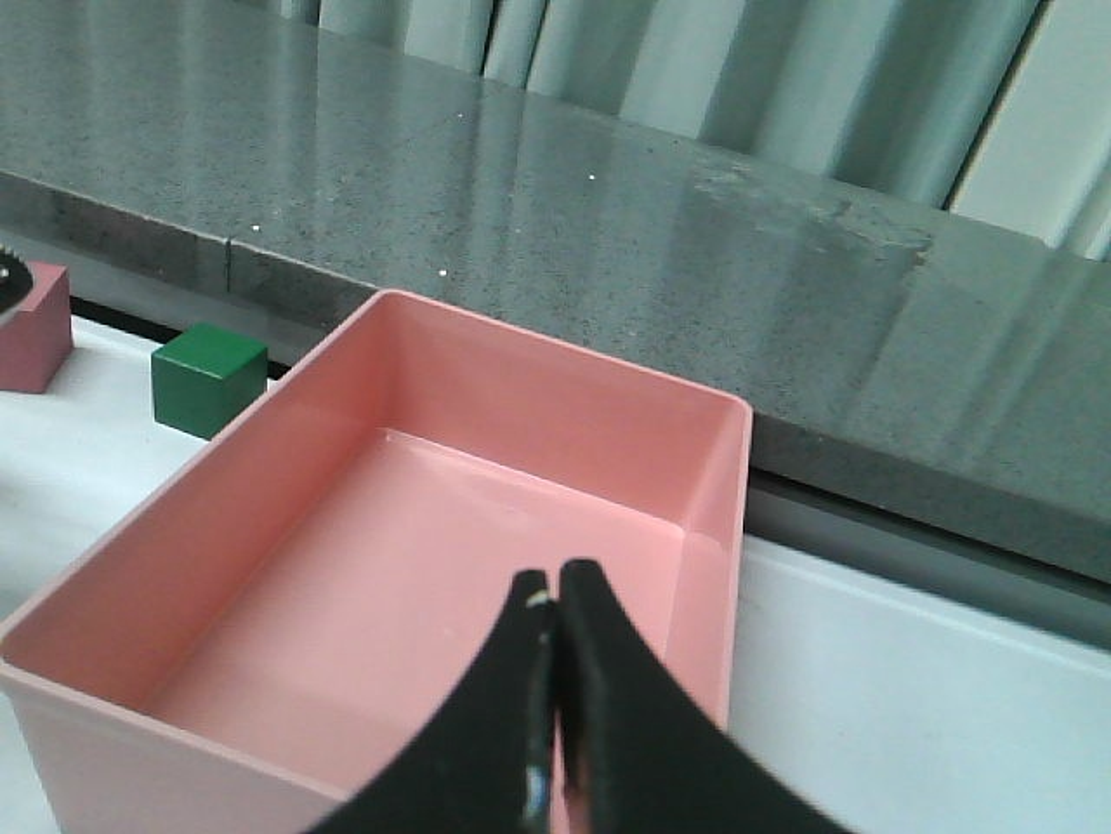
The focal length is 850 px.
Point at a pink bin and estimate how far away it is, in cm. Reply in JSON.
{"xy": [236, 659], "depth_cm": 39.5}
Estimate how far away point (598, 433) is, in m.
0.531
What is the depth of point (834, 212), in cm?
89.3
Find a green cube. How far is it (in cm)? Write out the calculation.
Location: (210, 372)
Endpoints: (188, 431), (222, 330)
Size in pixels = √((222 - 188)² + (431 - 330)²) = 107 px
Real size ≈ 6.6 cm
Distance = focal length · real size / size in pixels = 850 · 6.6 / 107 = 52.4 cm
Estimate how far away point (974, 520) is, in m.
0.514
